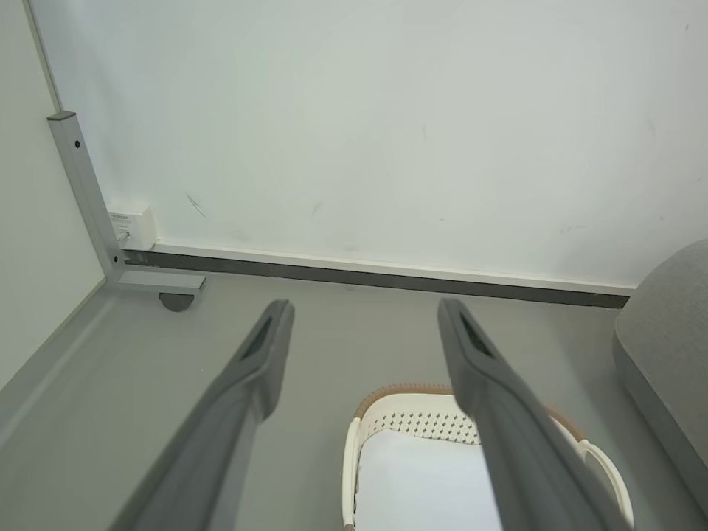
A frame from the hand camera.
Which one's further back, the white basket seen at (401, 428) or pixel (525, 51)? Answer: pixel (525, 51)
Say the depth of pixel (95, 66). I need it in m. Just the number. Answer: 0.654
Depth reading at pixel (273, 77) in m? Just the number. Answer: 0.658
